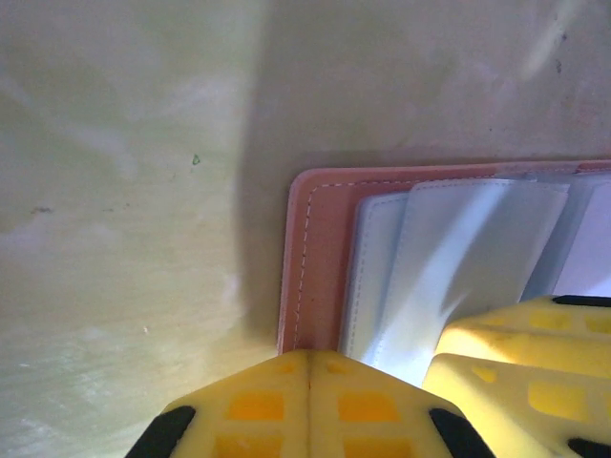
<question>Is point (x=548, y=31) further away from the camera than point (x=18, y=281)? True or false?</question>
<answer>true</answer>
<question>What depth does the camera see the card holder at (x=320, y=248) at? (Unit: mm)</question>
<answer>83 millimeters</answer>
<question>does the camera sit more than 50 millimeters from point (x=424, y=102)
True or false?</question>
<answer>true</answer>
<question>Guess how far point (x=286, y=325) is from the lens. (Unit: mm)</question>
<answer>87 millimeters</answer>
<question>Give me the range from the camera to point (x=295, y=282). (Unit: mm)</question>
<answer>84 millimeters</answer>
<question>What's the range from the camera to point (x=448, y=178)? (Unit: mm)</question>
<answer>95 millimeters</answer>
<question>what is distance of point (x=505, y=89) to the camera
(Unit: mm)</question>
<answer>96 millimeters</answer>
